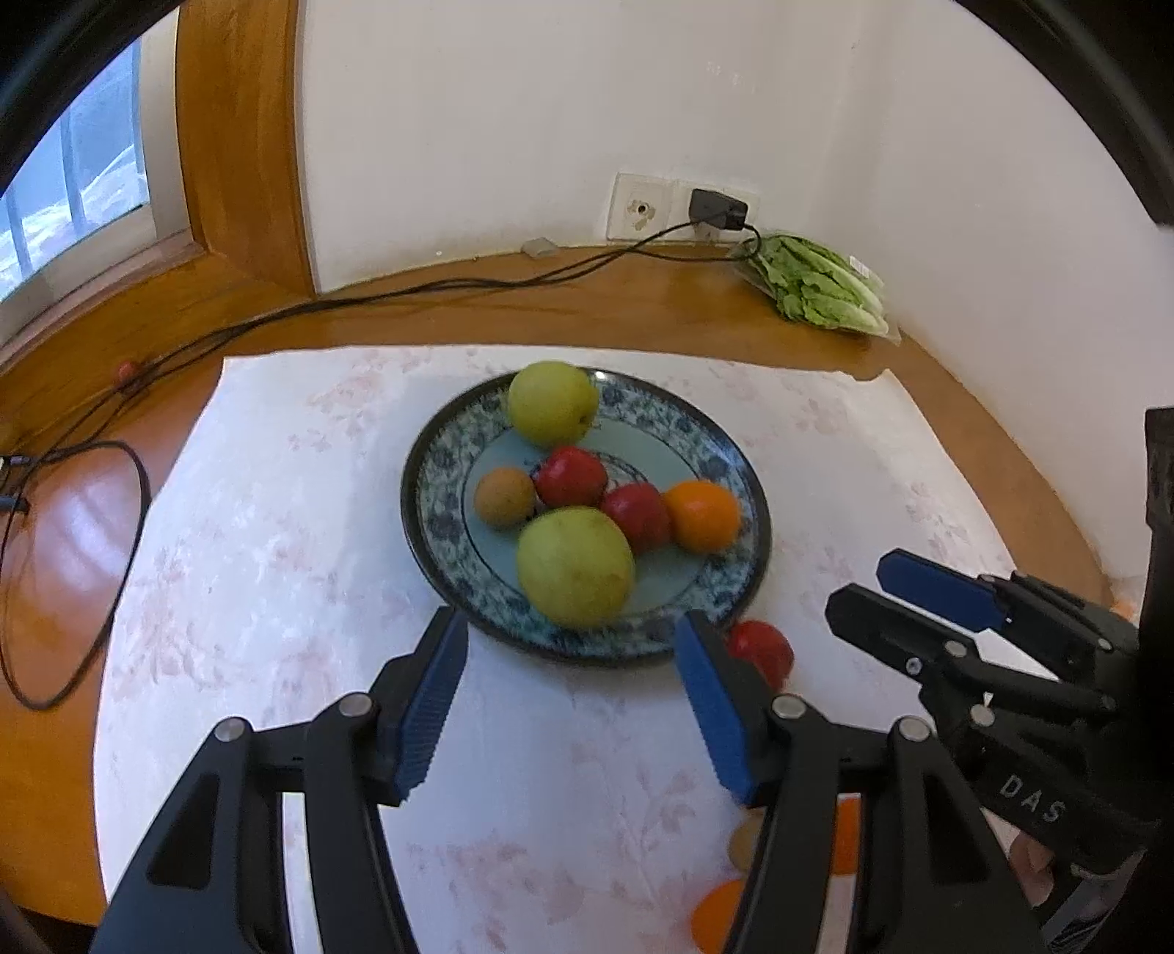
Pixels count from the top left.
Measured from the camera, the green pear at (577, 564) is 14.9 centimeters away.
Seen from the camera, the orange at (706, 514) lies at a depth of 18.9 centimeters.
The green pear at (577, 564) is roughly 4.1 centimeters across.
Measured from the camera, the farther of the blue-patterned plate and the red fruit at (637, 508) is the blue-patterned plate.
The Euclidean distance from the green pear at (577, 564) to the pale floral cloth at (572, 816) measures 9.3 centimeters.
